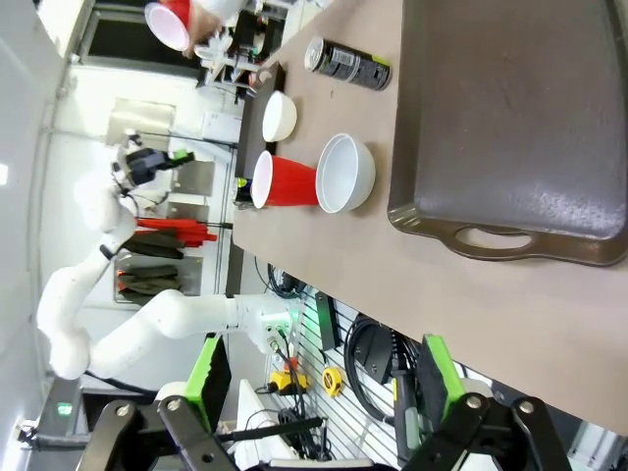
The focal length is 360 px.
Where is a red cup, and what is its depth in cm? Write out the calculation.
Location: (290, 182)
Endpoints: (282, 158), (284, 205)
Size in the image = √((284 - 282)² + (205 - 158)²) = 47 px
True size ≈ 7.9 cm
Depth = focal length · true size / size in the image = 360 · 7.9 / 47 = 60.5 cm
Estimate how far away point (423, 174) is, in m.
0.399
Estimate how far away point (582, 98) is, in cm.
22.1
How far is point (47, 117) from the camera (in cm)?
305.7
